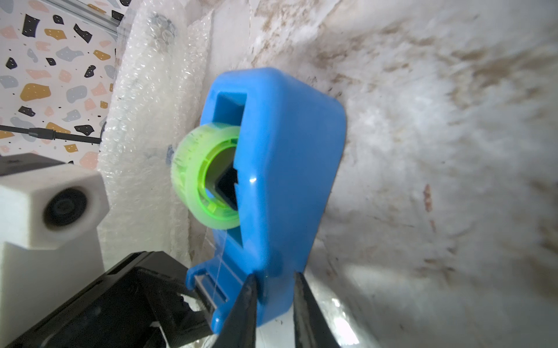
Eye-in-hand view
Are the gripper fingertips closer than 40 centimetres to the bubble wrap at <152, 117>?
yep
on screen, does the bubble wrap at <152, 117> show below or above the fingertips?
above
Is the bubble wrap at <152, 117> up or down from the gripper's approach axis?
up
